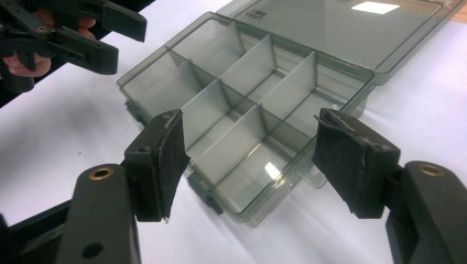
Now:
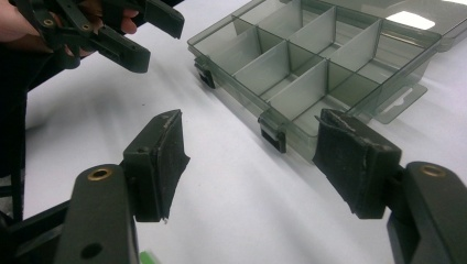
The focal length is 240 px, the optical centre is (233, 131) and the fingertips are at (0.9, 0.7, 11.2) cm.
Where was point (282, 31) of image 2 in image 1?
[221, 59]
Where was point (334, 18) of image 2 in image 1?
[271, 46]
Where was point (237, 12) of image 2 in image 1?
[171, 42]
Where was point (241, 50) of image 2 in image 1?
[174, 88]
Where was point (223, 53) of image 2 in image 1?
[154, 95]
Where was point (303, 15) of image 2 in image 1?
[243, 41]
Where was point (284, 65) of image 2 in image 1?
[222, 102]
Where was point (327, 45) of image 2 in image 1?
[270, 72]
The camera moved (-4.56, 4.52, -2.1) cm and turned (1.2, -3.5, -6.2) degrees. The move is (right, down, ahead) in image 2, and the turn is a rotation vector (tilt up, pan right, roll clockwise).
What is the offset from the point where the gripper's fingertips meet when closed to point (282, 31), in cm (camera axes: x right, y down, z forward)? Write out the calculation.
Same point in image 1: (221, 59)
Lens distortion: small
Without the rotation = (221, 59) rotated by (-1.2, 3.5, 6.2) degrees = (243, 64)
Disparity in x = 243 - 282 = -39 px
Pixels from centre = 243 - 233 = 10 px
Depth = (focal length * move right - pixels from centre * move ahead) / disparity = (240 * (-4.56) - 10 * (-2.1)) / (-39) = (-1094.4 - (-21)) / (-39) = -1073.4 / (-39) = 27.5 cm
Right of the camera = (x - centre x) * depth / focal length = (282 - 233) * 27.5 / 240 = 5.6 cm
Down from the camera = (y - centre y) * depth / focal length = (31 - 131) * 27.5 / 240 = -11.5 cm
Offset = (right, down, depth) - fingertips = (5.6, -11.5, 27.5) - (0.9, 0.7, 11.2) = (4.7, -12.2, 16.3) cm
Is that point where the fingertips would close? no
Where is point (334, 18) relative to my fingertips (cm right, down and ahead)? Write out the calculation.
Same point in image 1: (271, 46)
Lens distortion: small
Without the rotation = (271, 46) rotated by (-1.2, 3.5, 6.2) degrees = (295, 56)
Disparity in x = 295 - 334 = -39 px
Pixels from centre = 295 - 233 = 62 px
Depth = (focal length * move right - pixels from centre * move ahead) / disparity = (240 * (-4.56) - 62 * (-2.1)) / (-39) = (-1094.4 - (-130.2)) / (-39) = -964.2 / (-39) = 24.7 cm
Right of the camera: about 10.5 cm
Down from the camera: about -11.8 cm
Offset = (right, down, depth) - fingertips = (10.5, -11.8, 24.7) - (0.9, 0.7, 11.2) = (9.6, -12.5, 13.5) cm
Is that point where the fingertips would close? no
